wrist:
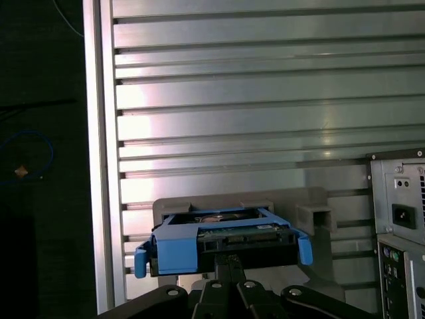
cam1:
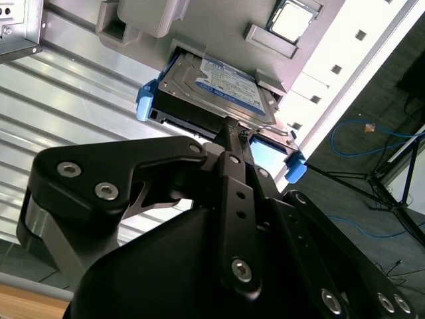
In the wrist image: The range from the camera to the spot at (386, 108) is 33.9cm.
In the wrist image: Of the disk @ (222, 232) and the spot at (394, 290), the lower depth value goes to the disk @ (222, 232).
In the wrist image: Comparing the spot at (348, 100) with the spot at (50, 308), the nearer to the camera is the spot at (348, 100).
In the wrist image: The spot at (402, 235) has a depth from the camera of 29.9cm.
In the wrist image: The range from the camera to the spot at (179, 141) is 33.4cm.
